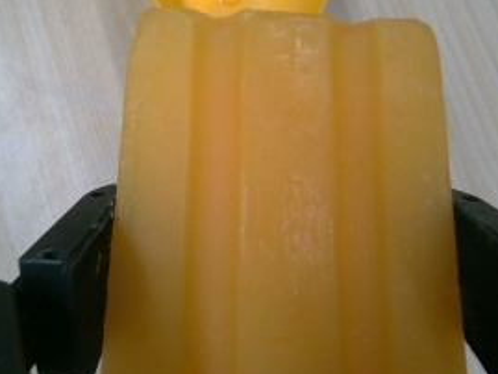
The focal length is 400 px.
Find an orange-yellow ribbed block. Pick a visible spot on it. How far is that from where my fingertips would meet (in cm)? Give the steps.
Where the fingertips would meet: at (268, 199), depth ≈ 11.2 cm
Orange-yellow ribbed block: at (284, 273), depth ≈ 7.5 cm
Forward = object depth - fingertip depth = 7.5 - 11.2 = -3.7 cm
Right of the fingertips ≈ 0.0 cm
Down from the fingertips ≈ 1.2 cm
Distance = √(forward² + right² + down²) = √((-3.7)² + 0.0² + 1.2²) = 3.9 cm
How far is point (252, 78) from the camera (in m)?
0.08
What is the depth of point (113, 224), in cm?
7.9
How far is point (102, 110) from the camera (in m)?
0.19
